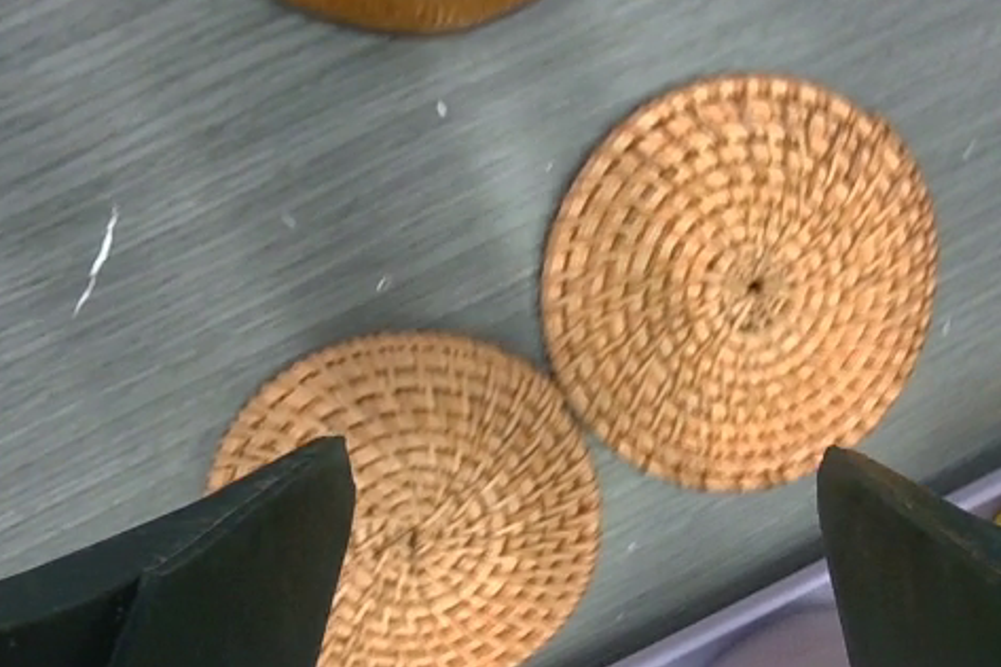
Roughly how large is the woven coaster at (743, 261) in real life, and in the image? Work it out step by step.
True span ≈ 10.5 cm
Edges: (645, 469), (833, 94)
Span in pixels = √((833 − 645)² + (469 − 94)²) = 419 px
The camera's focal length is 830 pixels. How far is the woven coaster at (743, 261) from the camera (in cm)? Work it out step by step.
Distance = focal length × true span / span in pixels = 830 × 10.5 / 419 = 20.8 cm
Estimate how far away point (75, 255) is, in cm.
18.0
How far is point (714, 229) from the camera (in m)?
0.205
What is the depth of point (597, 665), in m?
0.233
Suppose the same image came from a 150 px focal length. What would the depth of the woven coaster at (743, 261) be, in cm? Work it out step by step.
Distance = focal length × true span / span in pixels = 150 × 10.5 / 419 = 3.8 cm
